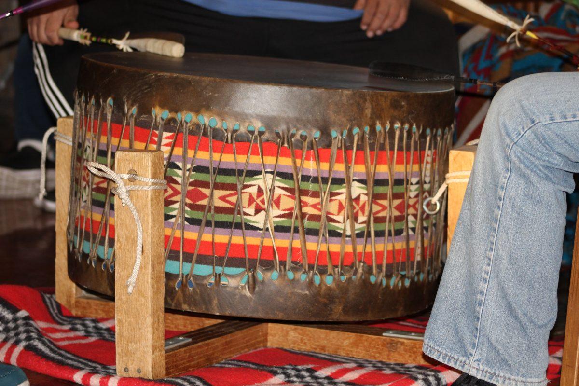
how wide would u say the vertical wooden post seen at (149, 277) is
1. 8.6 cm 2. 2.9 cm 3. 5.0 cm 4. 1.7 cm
1.
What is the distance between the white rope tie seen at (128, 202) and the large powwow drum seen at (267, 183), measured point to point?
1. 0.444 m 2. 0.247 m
2.
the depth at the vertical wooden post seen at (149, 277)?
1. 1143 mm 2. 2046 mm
2.
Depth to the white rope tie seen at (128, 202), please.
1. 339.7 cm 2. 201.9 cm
2.
